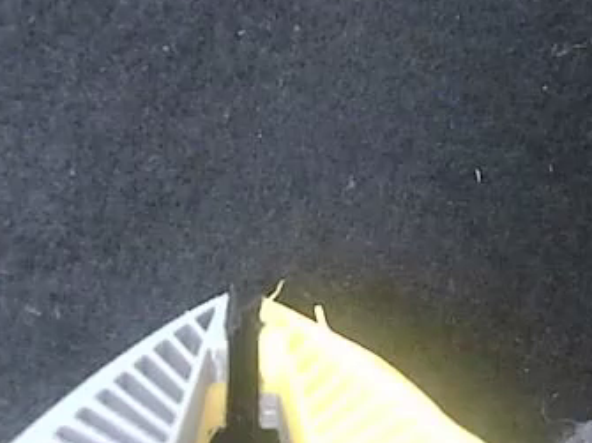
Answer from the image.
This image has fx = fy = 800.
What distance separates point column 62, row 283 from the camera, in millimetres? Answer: 132 mm
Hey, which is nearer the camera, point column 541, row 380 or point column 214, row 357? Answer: point column 214, row 357
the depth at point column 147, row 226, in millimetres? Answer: 134 mm
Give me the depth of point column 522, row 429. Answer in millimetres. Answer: 142 mm
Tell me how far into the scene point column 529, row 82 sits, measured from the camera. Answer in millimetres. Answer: 145 mm
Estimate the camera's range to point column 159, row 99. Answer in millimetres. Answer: 135 mm
